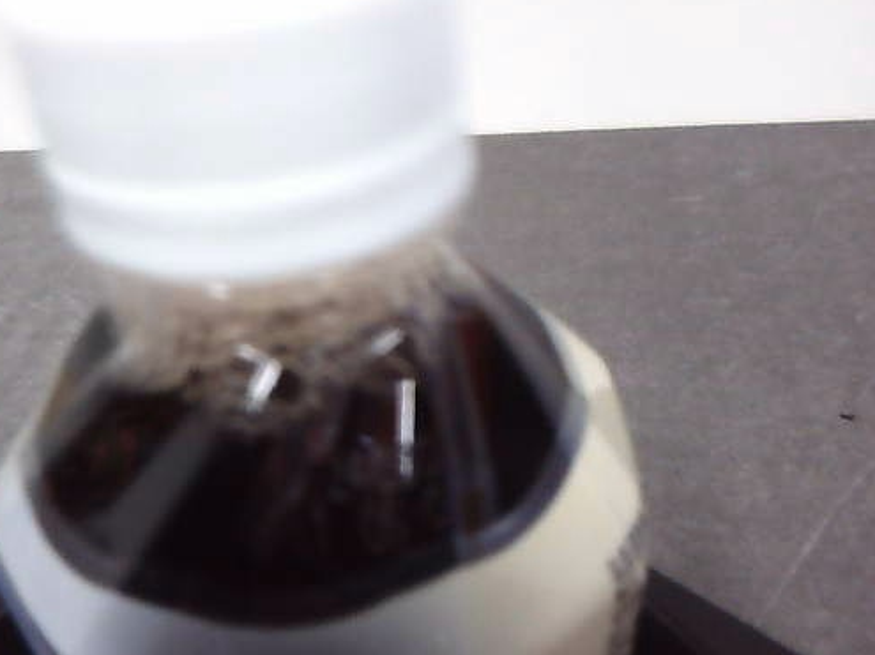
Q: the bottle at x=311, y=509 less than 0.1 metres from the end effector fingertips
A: yes
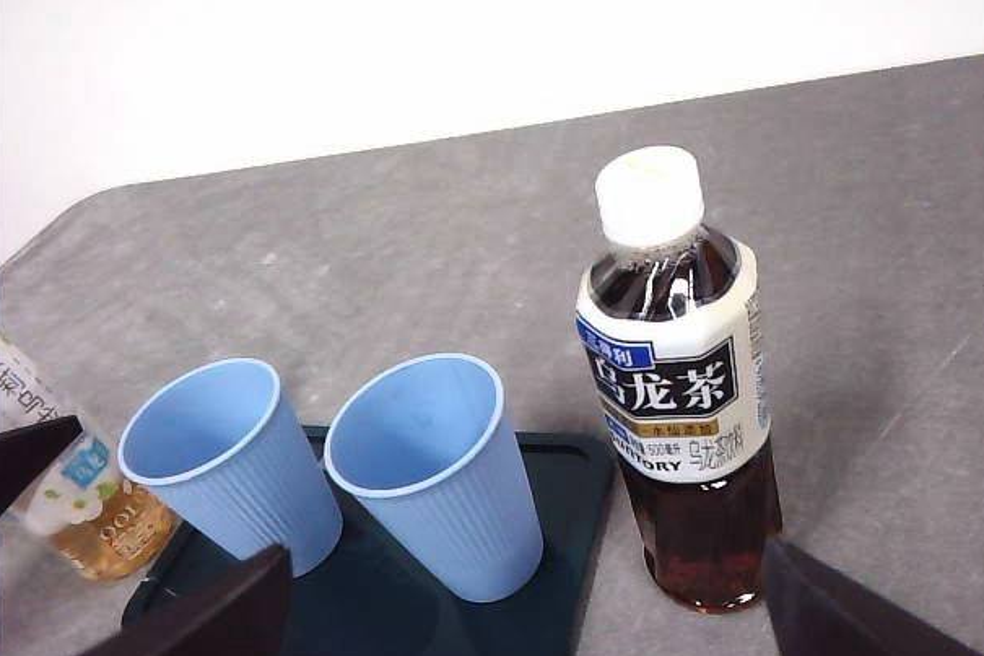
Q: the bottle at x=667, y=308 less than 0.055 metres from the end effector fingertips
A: no
